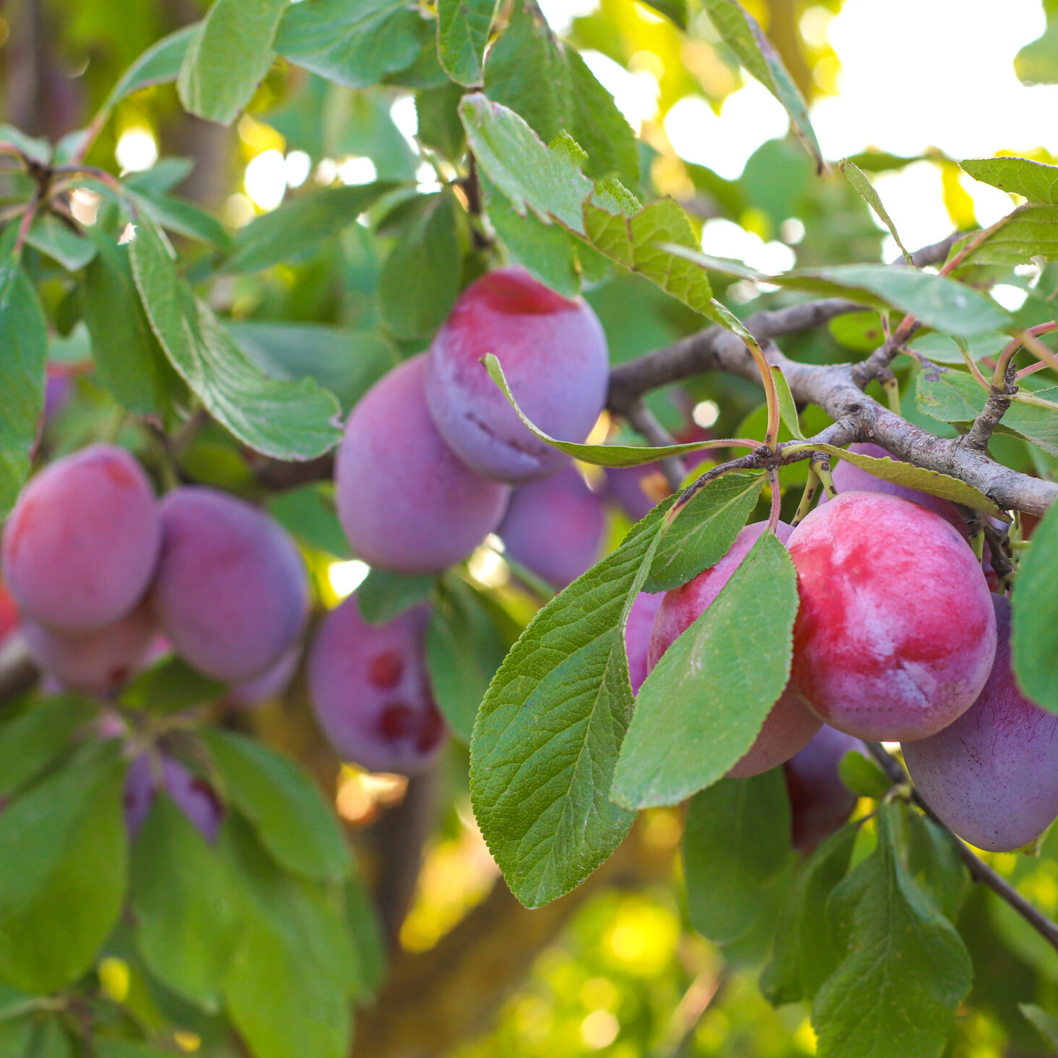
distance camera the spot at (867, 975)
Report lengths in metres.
0.390 m
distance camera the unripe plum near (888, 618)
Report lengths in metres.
0.308 m
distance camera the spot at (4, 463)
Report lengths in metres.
0.412 m
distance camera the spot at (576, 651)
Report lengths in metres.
0.343 m
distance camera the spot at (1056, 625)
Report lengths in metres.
0.279 m
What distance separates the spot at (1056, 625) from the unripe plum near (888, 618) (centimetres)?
3.8 cm
